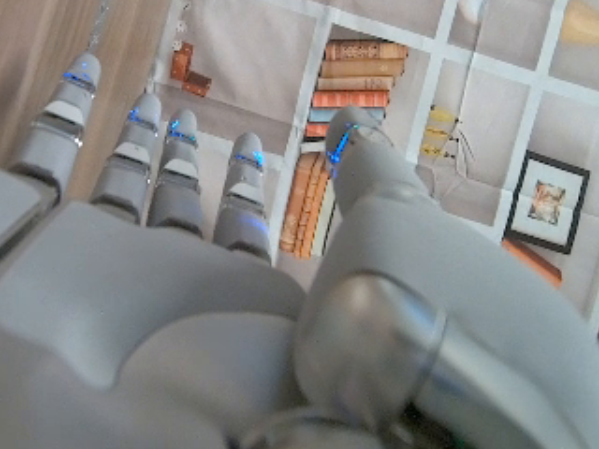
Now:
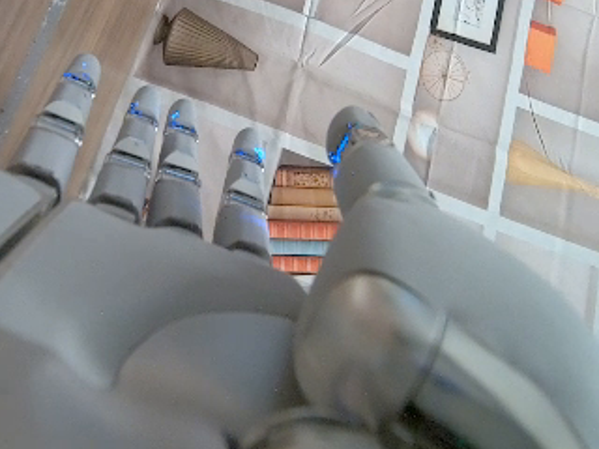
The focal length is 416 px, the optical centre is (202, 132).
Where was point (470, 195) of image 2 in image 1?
[519, 57]
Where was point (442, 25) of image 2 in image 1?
out of view
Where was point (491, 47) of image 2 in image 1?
out of view
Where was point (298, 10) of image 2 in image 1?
out of view
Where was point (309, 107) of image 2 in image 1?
out of view
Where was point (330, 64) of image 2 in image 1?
out of view
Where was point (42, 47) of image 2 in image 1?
out of view
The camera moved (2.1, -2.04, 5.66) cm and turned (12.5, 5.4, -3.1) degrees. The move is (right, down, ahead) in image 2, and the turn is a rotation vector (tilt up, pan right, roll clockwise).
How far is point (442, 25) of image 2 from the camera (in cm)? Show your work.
In image 1: out of view, so can't triangulate
Estimated depth: about 57.1 cm
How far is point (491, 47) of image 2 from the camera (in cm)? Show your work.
In image 1: out of view, so can't triangulate
Estimated depth: about 57.3 cm
